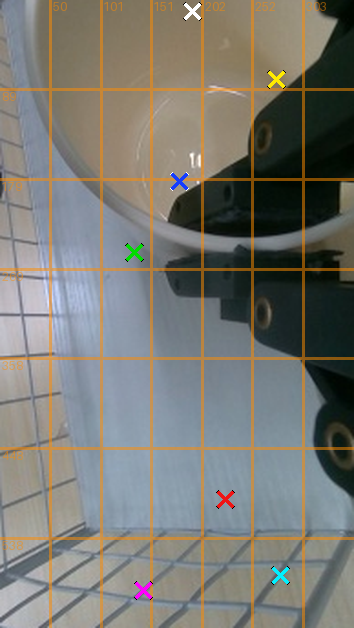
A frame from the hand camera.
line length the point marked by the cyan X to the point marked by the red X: 4.9 cm.
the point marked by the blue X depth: 17.2 cm.
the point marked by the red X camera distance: 18.0 cm.
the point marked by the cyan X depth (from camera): 13.3 cm.
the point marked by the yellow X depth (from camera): 16.3 cm.
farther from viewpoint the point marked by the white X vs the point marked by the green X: The point marked by the green X.
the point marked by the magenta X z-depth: 15.2 cm.
